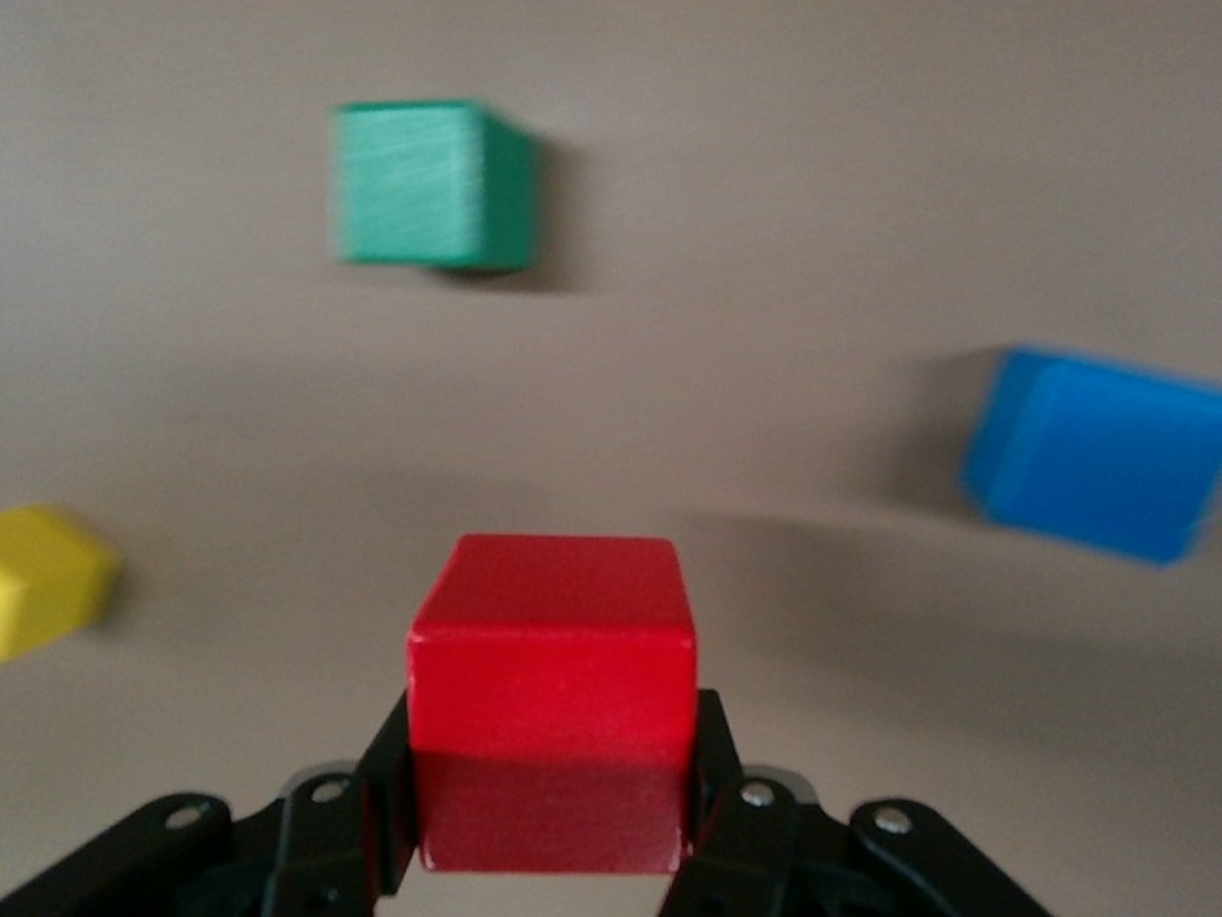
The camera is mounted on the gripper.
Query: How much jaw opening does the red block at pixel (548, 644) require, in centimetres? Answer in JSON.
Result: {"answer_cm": 4.9}
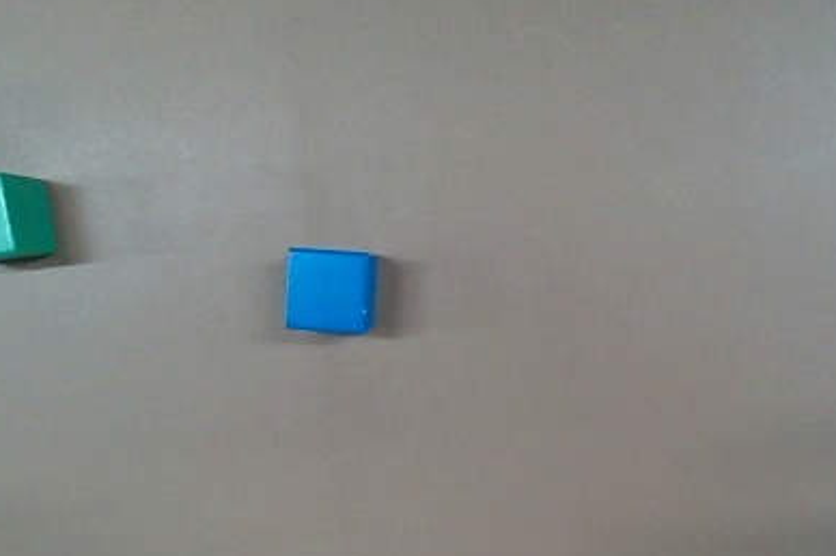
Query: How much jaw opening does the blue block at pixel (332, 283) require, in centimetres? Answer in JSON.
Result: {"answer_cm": 5.3}
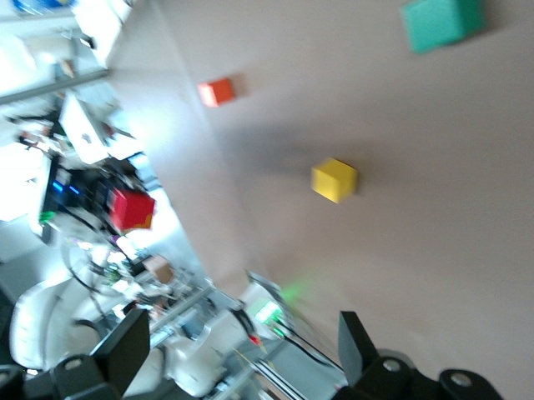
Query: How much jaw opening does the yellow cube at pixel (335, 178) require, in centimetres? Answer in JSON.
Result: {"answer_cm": 8.3}
